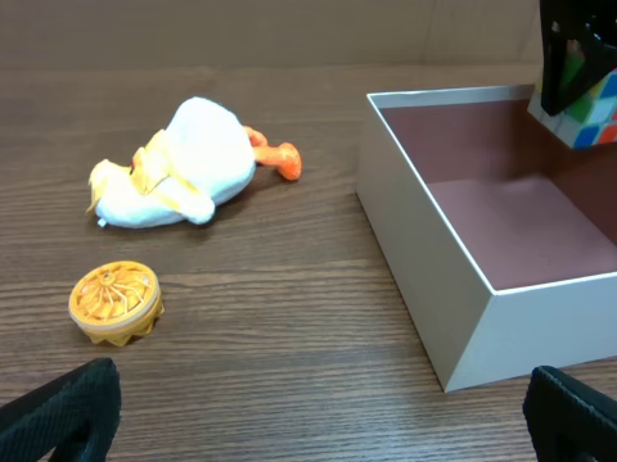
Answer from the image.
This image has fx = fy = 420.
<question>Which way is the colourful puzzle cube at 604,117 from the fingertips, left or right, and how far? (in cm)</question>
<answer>Maybe 19 cm right.</answer>
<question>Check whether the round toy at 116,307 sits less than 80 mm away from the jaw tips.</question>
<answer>no</answer>
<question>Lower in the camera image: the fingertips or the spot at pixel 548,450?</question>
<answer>The spot at pixel 548,450 is lower in the camera image.</answer>
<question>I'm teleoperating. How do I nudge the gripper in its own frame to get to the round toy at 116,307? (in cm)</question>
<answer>Move 12 cm left, 7 cm down and 13 cm forward.</answer>
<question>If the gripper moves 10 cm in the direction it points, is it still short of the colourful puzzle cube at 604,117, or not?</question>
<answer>yes</answer>
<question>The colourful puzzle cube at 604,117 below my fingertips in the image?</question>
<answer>No.</answer>
